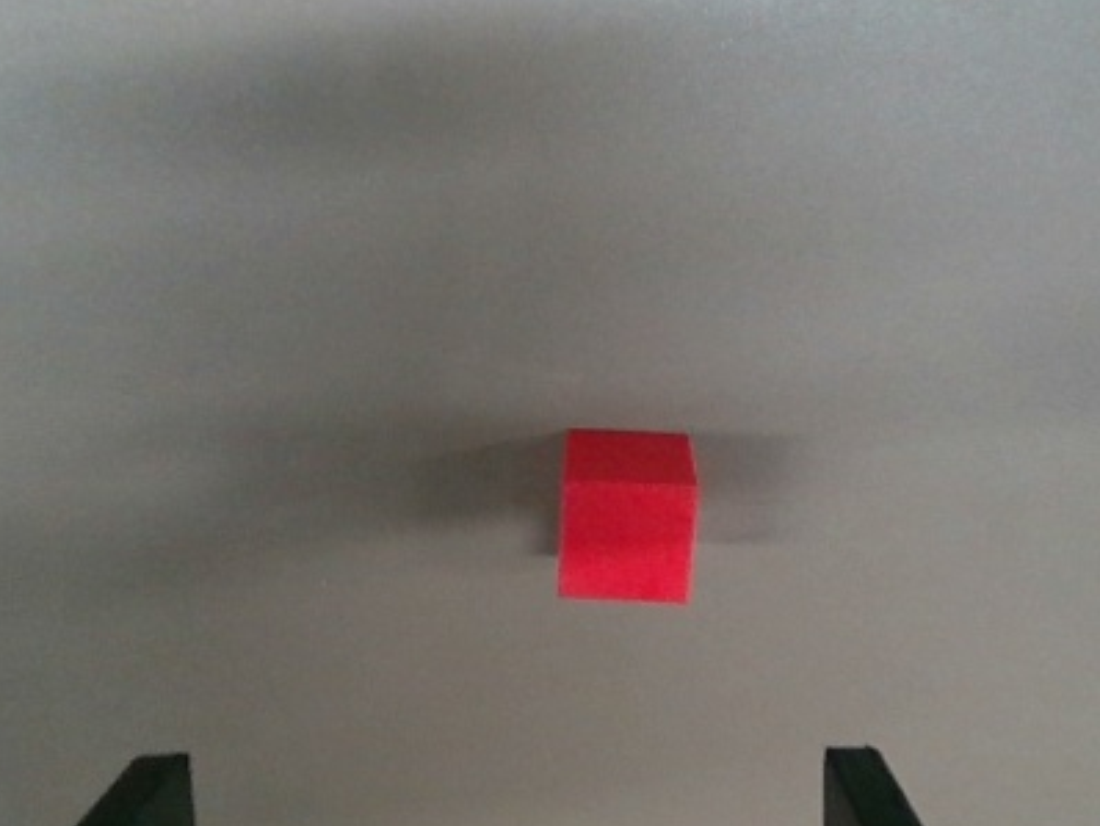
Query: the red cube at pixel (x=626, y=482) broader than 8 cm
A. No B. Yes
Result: A.
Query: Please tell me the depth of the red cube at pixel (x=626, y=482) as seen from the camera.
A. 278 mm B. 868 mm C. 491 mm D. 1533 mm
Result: A.
